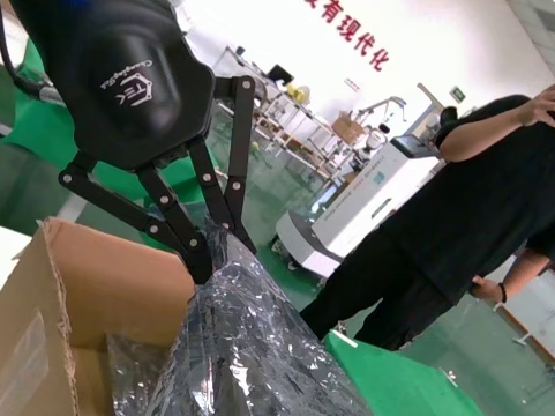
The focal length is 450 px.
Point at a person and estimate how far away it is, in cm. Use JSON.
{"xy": [463, 200], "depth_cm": 149.3}
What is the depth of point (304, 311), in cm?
192.4
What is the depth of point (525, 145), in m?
1.420
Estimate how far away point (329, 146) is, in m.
6.364
